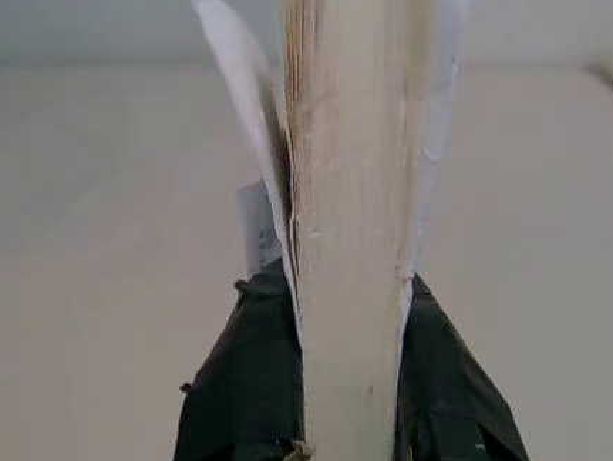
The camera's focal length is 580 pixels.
**Question:** The loose white leaf seen at <235, 71> — depth?
A) 9.5 centimeters
B) 18.2 centimeters
C) 4.9 centimeters
**Answer:** A

**Question:** What is the distance between the camera and the point at <384, 289>?
A) 26.0 centimeters
B) 7.7 centimeters
C) 17.3 centimeters
D) 11.6 centimeters
**Answer:** B

**Question:** Please report the distance between the lens and the point at <379, 249>.
A) 7.9 centimeters
B) 12.6 centimeters
**Answer:** A

**Question:** What's the z-distance of the point at <326, 195> from the camera?
A) 18.0 centimeters
B) 39.7 centimeters
C) 3.7 centimeters
D) 8.2 centimeters
**Answer:** D

**Question:** Say how far the point at <438, 104> is from the loose white leaf seen at <235, 71>.
A) 3.3 centimeters
B) 6.5 centimeters
**Answer:** A

**Question:** Of the point at <388, 51> and the point at <76, 158>, which has the smaller depth?
A) the point at <76, 158>
B) the point at <388, 51>
**Answer:** B

**Question:** Range to the point at <293, 205>?
A) 8.3 centimeters
B) 14.3 centimeters
C) 4.9 centimeters
**Answer:** A

